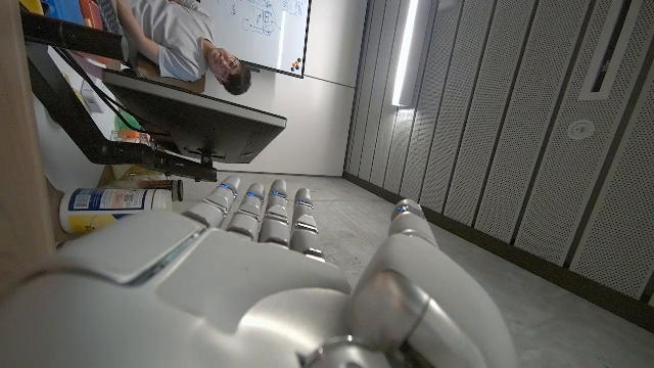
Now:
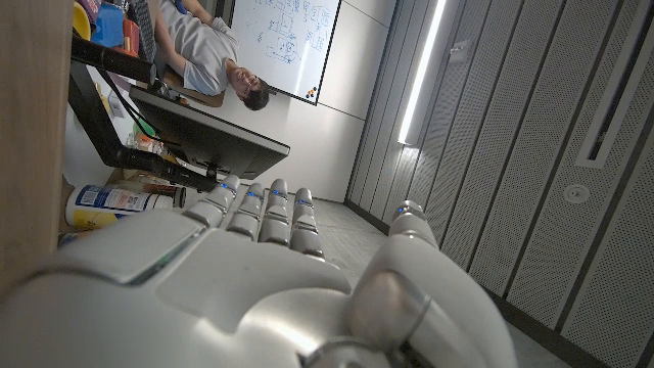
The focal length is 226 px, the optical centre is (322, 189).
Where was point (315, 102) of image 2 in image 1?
[301, 75]
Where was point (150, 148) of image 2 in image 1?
[137, 142]
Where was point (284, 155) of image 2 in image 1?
[281, 128]
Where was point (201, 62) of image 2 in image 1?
[176, 45]
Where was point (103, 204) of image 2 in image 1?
[99, 206]
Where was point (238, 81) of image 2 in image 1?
[216, 63]
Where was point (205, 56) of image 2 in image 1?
[179, 38]
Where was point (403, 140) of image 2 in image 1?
[396, 102]
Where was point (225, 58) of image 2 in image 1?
[200, 38]
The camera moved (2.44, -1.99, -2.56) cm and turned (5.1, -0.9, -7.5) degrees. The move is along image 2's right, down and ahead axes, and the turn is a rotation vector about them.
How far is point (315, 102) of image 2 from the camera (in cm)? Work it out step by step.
In image 1: (301, 75)
Lens distortion: small, but non-square pixels can throw off triangulation
Depth by eye ≈ 198.6 cm
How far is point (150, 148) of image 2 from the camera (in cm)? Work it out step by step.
In image 1: (137, 142)
Lens distortion: small
With the camera's turn undone = (137, 142) rotated by (-5.1, 0.9, 7.5) degrees = (152, 140)
Shift in y = 140 − 148 = -8 px, too small to triangulate
Depth by eye ≈ 102.1 cm
